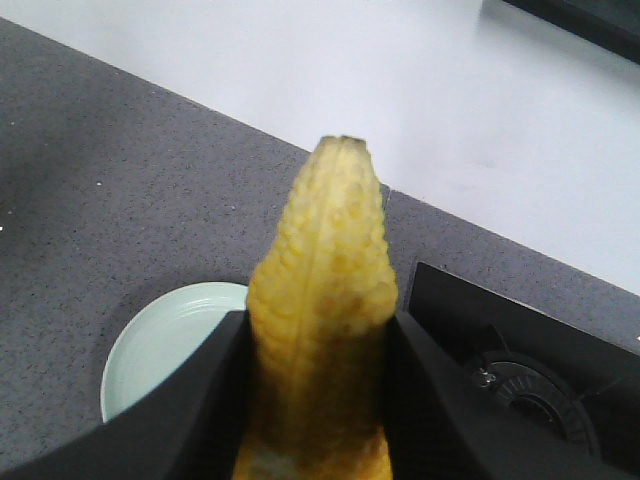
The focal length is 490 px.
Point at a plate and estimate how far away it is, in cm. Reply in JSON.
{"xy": [170, 329], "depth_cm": 47.3}
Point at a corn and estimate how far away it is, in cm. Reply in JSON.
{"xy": [323, 290], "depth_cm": 10.0}
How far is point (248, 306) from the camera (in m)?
0.112
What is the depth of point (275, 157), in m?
0.646
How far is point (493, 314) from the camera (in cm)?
59.4
